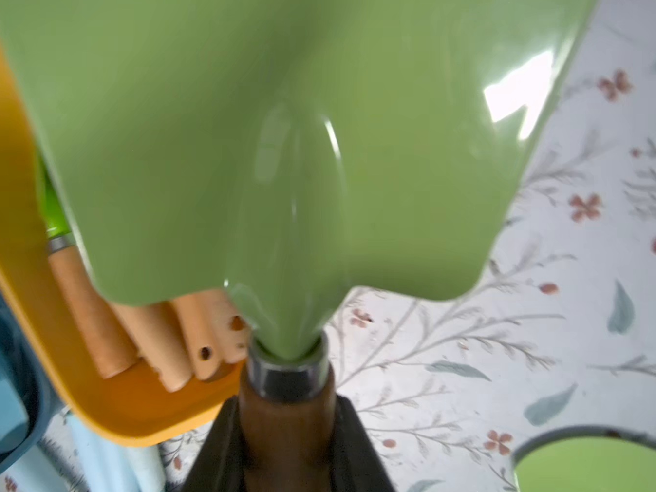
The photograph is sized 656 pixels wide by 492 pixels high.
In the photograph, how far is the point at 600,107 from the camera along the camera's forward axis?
0.569 ft

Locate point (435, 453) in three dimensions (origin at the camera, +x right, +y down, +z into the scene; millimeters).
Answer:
(65, 120, 221)

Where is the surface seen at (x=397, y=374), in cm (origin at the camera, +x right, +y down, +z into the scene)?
(4.1, 7.4, 21.5)

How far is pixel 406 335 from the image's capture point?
0.210 metres

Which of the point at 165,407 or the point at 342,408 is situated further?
the point at 165,407

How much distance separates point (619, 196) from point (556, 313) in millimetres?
63

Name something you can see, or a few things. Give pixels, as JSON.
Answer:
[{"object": "green shovel", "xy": [293, 118]}]

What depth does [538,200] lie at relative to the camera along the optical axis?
0.185m

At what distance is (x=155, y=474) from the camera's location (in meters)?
0.250

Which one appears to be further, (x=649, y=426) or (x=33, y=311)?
(x=649, y=426)

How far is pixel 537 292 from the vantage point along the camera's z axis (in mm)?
194

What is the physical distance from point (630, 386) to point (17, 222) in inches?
14.06

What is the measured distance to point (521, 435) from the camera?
21.1 cm

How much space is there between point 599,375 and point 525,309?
49mm

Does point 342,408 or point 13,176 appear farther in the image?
point 13,176

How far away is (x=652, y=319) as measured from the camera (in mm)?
188

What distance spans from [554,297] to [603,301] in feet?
0.071

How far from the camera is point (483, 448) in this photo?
0.216 metres
